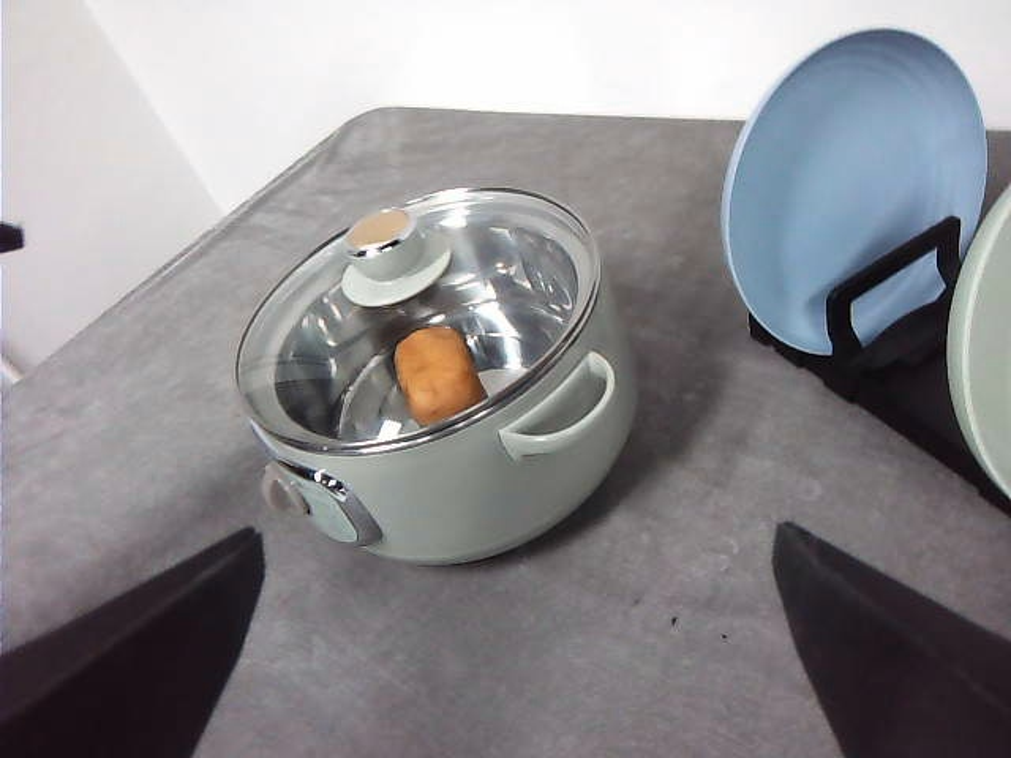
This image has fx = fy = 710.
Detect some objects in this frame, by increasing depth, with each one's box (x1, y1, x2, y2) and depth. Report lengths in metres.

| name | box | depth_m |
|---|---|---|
| orange-brown food piece | [395, 327, 487, 425] | 0.460 |
| black dish rack | [749, 216, 1011, 515] | 0.463 |
| blue plate | [722, 30, 987, 355] | 0.464 |
| glass pot lid | [235, 190, 600, 453] | 0.524 |

